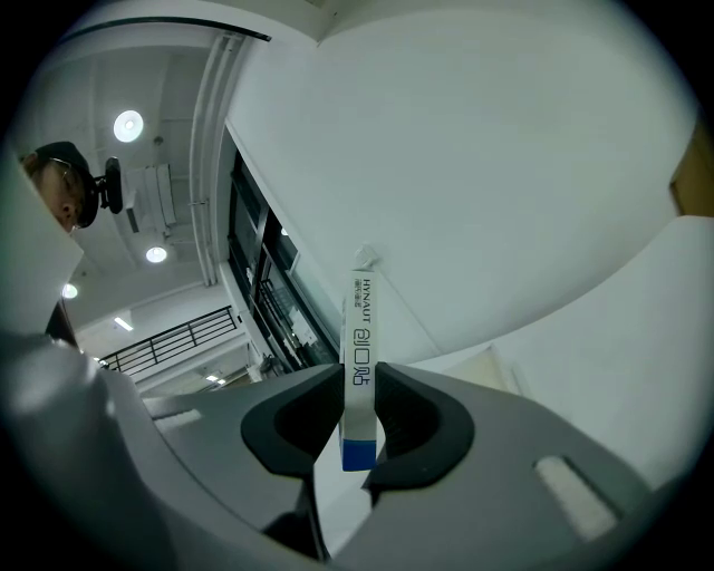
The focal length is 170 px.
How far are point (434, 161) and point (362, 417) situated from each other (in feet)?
2.123

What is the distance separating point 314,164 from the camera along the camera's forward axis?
777mm

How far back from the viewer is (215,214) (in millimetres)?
2971

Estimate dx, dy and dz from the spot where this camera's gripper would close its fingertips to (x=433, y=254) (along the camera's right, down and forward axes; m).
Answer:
(0.264, -0.148, 0.452)

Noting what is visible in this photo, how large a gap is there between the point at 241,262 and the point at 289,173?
10.951 feet

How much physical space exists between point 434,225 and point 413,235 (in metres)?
0.086

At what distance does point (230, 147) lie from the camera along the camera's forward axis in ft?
6.976

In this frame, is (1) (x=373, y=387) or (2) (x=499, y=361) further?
(2) (x=499, y=361)

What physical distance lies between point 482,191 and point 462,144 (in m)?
0.160

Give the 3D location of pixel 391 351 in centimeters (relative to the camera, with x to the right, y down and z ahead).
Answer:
(15.8, 35.5, 81.2)

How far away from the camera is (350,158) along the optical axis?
639 millimetres

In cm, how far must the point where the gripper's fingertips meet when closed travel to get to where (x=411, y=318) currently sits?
63.2

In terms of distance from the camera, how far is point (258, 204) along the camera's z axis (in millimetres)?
2296

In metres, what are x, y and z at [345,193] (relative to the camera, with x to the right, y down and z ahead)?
(-0.066, -0.402, 0.714)

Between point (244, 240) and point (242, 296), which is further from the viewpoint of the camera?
point (242, 296)

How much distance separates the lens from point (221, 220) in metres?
3.176

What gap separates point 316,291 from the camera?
1.712 metres

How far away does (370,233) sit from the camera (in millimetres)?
699

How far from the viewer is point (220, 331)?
12.522 ft

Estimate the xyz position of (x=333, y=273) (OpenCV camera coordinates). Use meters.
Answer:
(-0.147, -0.045, 0.919)

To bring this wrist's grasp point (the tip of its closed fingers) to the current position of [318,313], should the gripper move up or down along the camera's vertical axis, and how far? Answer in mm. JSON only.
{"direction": "down", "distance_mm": 301}

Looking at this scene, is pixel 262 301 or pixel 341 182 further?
pixel 262 301

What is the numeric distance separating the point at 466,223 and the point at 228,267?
548.4 centimetres

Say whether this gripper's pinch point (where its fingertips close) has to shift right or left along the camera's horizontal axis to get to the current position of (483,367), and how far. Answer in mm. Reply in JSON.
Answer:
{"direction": "right", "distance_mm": 228}

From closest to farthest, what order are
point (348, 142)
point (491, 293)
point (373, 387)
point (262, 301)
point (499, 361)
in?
point (373, 387) < point (499, 361) < point (491, 293) < point (348, 142) < point (262, 301)

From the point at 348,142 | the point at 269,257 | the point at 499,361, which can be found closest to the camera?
the point at 499,361

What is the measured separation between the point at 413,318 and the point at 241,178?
364.3 centimetres
